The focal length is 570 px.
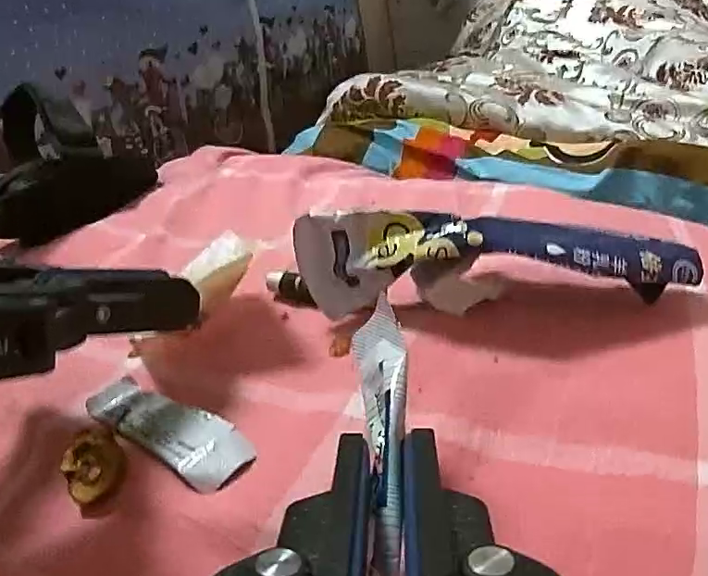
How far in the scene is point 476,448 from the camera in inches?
5.92

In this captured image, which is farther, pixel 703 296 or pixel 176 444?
pixel 703 296

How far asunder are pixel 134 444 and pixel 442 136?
24.27 inches

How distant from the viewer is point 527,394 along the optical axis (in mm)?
165

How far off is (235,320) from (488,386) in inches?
4.39

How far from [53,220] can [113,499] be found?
0.27 metres

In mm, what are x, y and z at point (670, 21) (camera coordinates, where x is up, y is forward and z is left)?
(578, 982, -666)

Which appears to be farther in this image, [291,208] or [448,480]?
[291,208]

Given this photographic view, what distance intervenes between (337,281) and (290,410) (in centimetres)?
5.7

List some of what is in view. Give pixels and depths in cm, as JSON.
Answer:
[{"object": "small silver-and-blue sachet", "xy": [382, 387], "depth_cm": 12.8}, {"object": "small silver wrapper", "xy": [171, 432], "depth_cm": 16.4}, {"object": "brown scrap", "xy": [92, 465], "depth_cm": 15.7}]

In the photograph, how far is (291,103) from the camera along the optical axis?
1.45 metres

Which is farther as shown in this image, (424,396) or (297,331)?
(297,331)

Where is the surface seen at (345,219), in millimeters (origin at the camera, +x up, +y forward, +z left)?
(25, 206, 3)

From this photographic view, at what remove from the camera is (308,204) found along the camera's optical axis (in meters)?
0.35

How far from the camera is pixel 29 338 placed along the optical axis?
0.394 feet

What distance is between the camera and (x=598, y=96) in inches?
30.64

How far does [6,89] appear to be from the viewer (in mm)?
786

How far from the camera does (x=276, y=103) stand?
4.566ft
